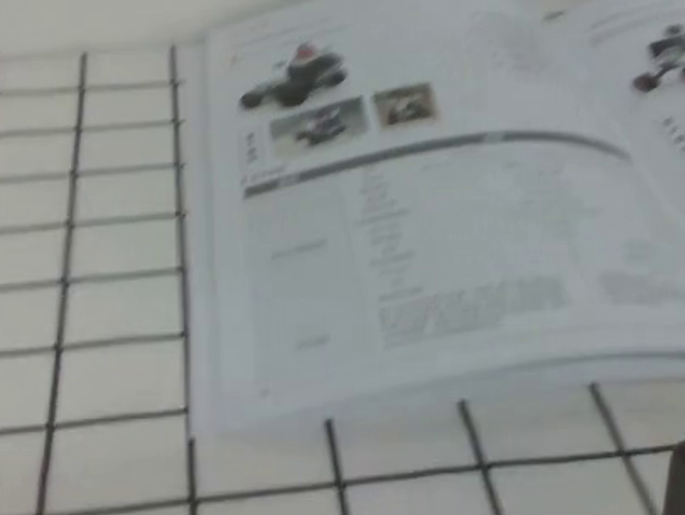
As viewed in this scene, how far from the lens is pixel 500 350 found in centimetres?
34.9

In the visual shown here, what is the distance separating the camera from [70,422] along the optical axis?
0.358 m

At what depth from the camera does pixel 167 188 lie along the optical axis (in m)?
0.465

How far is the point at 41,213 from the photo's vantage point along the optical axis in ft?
1.488

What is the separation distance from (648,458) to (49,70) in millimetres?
375

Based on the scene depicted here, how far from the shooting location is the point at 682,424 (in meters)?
0.348

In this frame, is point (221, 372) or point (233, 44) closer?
point (221, 372)

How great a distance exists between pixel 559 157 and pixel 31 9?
295 millimetres

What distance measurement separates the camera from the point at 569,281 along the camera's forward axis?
0.372 meters

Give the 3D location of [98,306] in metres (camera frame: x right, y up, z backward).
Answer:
(-0.097, -0.019, -0.405)

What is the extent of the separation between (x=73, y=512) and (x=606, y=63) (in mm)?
350

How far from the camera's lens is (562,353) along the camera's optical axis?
34.4cm

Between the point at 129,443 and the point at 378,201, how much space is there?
0.142 m

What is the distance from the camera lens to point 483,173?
42.4cm

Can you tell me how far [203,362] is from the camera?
37.8cm

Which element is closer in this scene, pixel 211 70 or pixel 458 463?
pixel 458 463

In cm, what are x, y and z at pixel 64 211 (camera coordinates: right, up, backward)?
(-12.3, 2.0, -45.4)

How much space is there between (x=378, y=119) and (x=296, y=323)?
0.125 m

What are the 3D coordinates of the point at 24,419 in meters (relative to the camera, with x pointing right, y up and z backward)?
(-0.112, -0.057, -0.360)

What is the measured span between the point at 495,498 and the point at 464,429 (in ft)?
0.098

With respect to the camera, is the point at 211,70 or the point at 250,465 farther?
the point at 211,70
